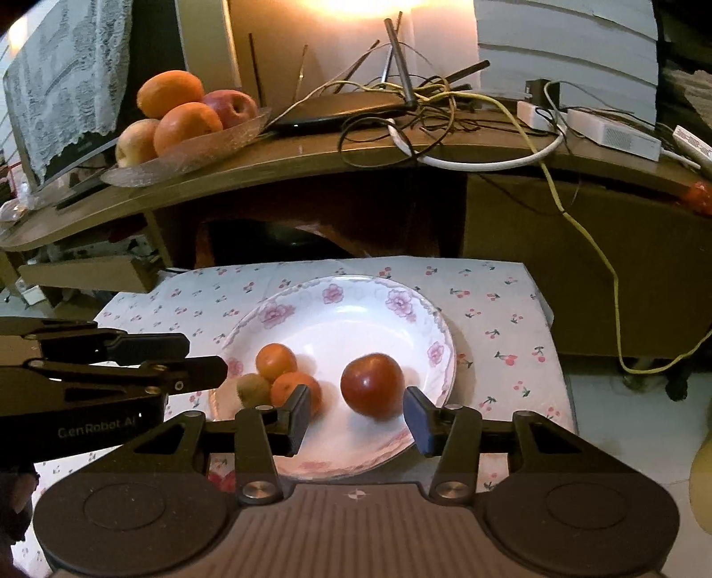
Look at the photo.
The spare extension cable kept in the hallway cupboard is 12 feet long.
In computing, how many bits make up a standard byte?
A standard byte is made up of eight bits.
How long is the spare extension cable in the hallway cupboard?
The spare extension cable is 12 feet long.
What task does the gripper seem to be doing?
It seems to be picking up or placing fruit on a plate.
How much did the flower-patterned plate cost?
I can't tell the plate's price from the photo.
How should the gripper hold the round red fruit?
Gently, around its sides, without squeezing hard.
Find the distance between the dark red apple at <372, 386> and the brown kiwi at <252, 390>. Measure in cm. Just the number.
8.4
